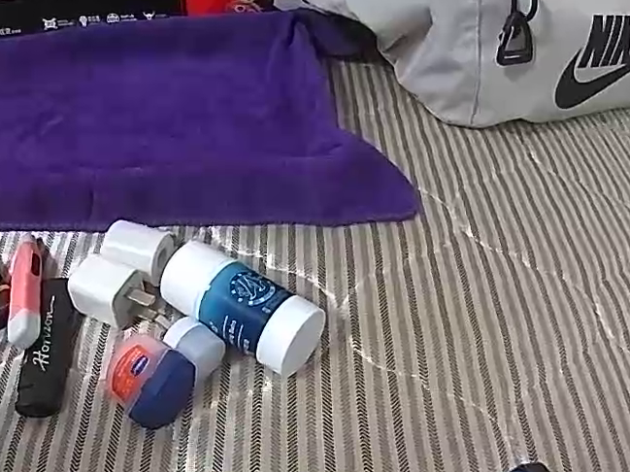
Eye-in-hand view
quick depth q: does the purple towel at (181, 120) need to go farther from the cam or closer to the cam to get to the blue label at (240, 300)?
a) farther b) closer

b

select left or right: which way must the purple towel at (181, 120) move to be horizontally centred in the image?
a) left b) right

b

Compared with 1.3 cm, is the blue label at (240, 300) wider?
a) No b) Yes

b

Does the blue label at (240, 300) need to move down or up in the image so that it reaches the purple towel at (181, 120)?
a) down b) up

b

